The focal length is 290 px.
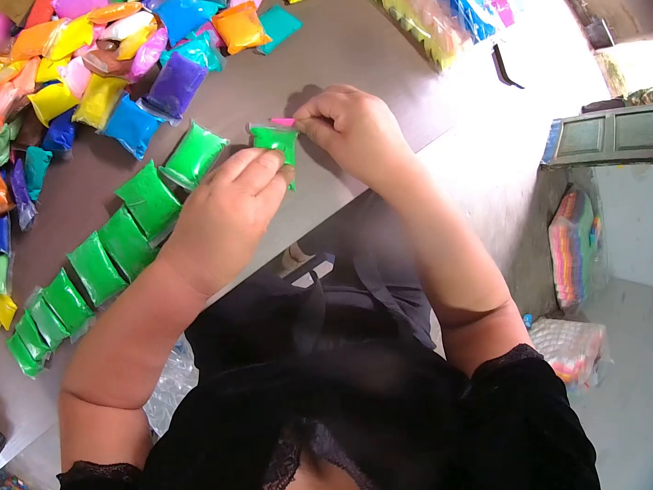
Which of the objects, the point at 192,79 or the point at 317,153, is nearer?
the point at 192,79

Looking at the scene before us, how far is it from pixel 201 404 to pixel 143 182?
1.047ft

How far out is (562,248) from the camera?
142.2cm

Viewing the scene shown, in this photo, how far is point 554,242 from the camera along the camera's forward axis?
1.46 m

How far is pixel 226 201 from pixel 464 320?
268 millimetres

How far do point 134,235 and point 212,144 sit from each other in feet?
0.39

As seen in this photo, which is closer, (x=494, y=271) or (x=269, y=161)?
(x=269, y=161)

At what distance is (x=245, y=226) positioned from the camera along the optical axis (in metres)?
0.21

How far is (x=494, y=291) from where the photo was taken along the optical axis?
0.858 feet

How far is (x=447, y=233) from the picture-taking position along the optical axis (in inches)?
9.93

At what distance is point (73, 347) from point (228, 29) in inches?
15.17

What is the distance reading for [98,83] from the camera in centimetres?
18.9

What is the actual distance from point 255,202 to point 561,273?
215.9cm

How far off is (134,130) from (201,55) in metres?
0.11

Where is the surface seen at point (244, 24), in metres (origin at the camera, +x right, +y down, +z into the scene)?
(-0.081, -0.235, 0.226)

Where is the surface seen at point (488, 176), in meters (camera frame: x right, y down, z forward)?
(0.820, -0.342, 1.237)

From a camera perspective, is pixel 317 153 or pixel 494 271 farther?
pixel 317 153

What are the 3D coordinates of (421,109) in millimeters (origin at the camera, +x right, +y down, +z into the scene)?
(134, -186, 348)

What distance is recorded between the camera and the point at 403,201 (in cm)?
25.1

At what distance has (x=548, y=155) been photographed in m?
1.35

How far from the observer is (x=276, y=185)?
23.6 cm
